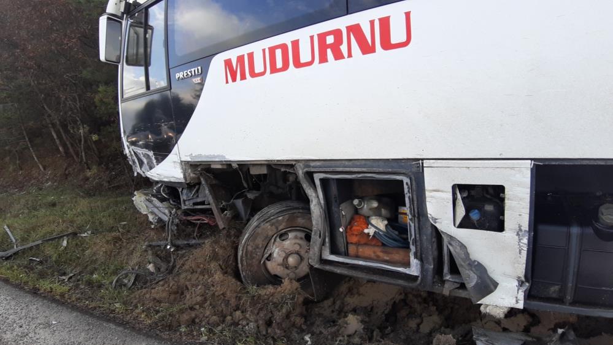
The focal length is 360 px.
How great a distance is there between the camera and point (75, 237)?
199 inches

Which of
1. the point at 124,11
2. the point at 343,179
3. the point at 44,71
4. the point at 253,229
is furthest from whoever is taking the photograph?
the point at 44,71

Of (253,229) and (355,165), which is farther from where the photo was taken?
(253,229)

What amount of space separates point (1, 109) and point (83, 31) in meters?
4.27

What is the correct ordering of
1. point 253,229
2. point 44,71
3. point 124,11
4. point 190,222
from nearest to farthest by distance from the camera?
point 253,229 < point 124,11 < point 190,222 < point 44,71

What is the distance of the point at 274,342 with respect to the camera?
266 centimetres

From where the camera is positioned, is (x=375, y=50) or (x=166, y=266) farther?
(x=166, y=266)

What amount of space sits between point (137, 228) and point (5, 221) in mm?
2962

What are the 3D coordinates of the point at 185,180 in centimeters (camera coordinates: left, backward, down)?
(111, -327, 7)

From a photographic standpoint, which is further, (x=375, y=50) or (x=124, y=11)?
(x=124, y=11)

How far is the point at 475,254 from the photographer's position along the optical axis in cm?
199

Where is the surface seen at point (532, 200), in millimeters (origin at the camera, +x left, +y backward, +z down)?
(-1125, -1774, 139)

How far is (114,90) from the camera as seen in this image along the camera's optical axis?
804cm

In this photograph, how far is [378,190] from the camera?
98.0 inches

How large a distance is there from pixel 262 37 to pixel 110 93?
693 centimetres

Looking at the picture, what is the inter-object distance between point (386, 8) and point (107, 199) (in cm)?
751

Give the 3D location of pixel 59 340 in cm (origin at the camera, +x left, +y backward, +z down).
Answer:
(200, -289, 136)

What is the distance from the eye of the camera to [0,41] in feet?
26.2

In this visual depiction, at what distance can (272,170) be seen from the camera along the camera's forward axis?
10.2ft

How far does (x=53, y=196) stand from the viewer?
8.34m

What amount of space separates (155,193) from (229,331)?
8.62 feet

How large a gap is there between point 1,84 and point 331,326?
10.3 m

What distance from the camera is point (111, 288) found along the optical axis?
3605 millimetres
